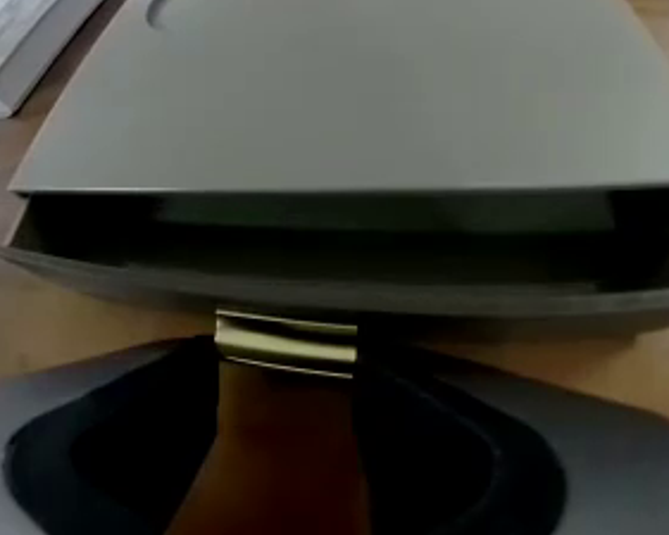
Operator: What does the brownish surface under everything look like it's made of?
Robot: Wood, by the look of it
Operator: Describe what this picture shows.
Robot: A dark gripper is at a shiny gold-coloured handle on the front of a partly open drawer in a grey unit, with a brownish surface below.
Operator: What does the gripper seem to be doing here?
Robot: Opening or closing a drawer
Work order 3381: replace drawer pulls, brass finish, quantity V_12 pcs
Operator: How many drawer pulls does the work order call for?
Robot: V_12 pcs
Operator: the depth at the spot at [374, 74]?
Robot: Approximately 9.5 cm.
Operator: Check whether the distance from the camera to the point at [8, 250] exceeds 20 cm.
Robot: No
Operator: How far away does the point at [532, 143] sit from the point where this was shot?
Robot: That's 8.1 cm.
